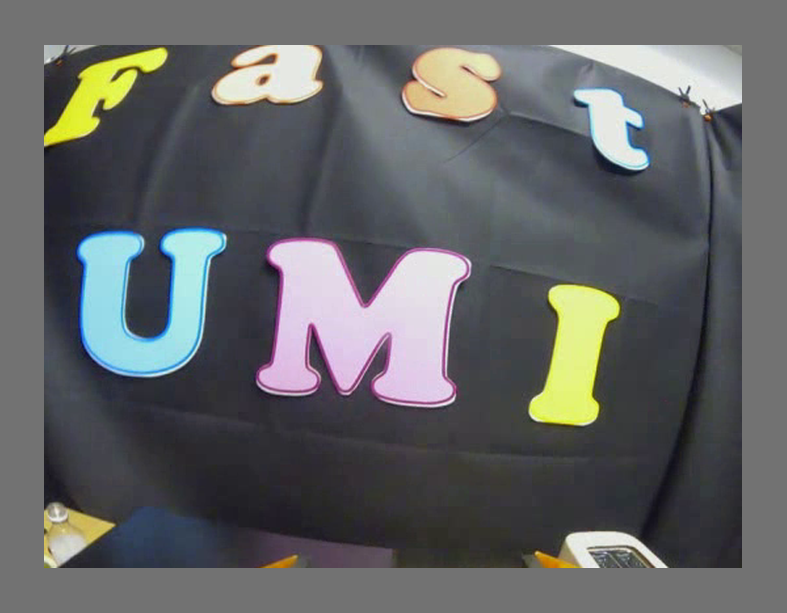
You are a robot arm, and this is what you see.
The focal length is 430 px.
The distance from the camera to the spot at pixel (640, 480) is 749 millimeters.
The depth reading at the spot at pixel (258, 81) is 757 millimeters.
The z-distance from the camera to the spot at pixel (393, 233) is 756 millimeters.
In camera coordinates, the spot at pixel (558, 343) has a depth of 761 millimeters.
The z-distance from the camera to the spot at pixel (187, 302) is 712 millimeters.
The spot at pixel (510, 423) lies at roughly 735 millimeters from the camera.
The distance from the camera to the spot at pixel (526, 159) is 797 millimeters.
